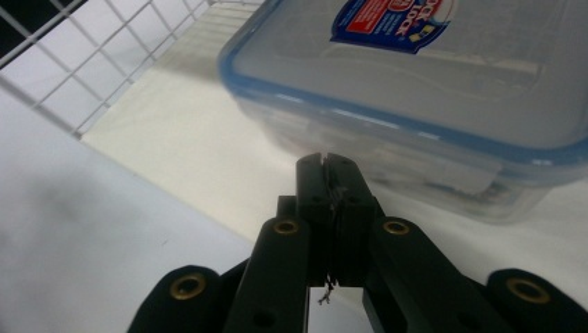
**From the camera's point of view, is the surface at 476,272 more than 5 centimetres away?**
Yes.

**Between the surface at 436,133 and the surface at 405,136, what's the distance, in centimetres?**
0.8 centimetres.

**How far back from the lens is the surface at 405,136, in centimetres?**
8.0 centimetres.

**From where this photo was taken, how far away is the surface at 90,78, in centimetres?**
27.3 centimetres.

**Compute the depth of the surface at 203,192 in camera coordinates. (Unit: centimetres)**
15.2 centimetres.

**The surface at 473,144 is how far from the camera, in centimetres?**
7.1 centimetres.

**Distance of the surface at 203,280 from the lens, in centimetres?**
5.9 centimetres.

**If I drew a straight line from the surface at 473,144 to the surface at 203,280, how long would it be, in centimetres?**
6.7 centimetres.

